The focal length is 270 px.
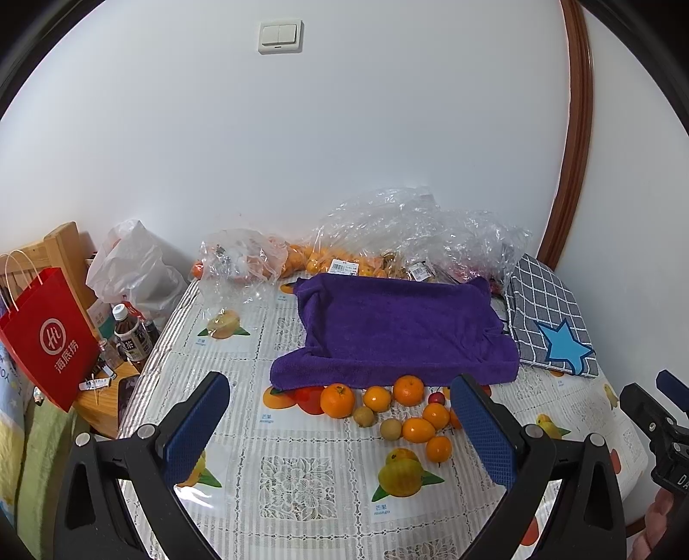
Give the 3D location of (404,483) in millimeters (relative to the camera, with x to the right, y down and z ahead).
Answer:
(69, 203, 232)

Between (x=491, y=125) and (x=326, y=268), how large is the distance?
539mm

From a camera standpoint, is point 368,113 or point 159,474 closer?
point 159,474

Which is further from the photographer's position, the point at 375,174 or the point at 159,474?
the point at 375,174

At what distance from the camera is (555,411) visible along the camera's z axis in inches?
11.70

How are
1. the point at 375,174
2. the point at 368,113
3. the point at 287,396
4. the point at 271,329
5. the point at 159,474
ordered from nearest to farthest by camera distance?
the point at 159,474 → the point at 287,396 → the point at 271,329 → the point at 368,113 → the point at 375,174

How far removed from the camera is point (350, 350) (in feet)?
1.278

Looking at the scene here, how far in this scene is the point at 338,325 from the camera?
0.433 meters

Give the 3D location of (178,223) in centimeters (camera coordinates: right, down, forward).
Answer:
(-41.1, -18.9, 56.1)

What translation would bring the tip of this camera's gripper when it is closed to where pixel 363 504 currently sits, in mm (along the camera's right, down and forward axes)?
(23, 179, 82)

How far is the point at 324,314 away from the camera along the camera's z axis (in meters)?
0.447

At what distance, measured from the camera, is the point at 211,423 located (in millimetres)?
85

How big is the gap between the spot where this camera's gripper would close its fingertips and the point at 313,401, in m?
0.214

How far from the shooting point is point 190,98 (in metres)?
0.387

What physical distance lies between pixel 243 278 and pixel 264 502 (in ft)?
1.213

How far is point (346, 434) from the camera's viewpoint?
0.285 metres

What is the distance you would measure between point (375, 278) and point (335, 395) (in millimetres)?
261

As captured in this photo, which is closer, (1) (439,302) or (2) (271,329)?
(2) (271,329)

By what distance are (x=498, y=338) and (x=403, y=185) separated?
1.277ft

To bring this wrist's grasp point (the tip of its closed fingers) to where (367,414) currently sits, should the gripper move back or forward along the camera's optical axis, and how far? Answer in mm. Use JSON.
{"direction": "forward", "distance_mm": 161}

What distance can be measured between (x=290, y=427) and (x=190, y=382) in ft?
0.517

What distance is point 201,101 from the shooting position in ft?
1.309

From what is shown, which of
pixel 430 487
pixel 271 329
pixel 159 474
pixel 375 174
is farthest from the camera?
pixel 375 174

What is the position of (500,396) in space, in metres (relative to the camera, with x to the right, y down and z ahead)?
(0.243, 0.150, 0.331)

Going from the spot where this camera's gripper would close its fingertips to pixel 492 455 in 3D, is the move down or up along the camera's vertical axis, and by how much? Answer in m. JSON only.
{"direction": "down", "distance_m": 0.018}

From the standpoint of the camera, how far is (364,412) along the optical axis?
0.293 metres

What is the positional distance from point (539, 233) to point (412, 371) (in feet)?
2.215
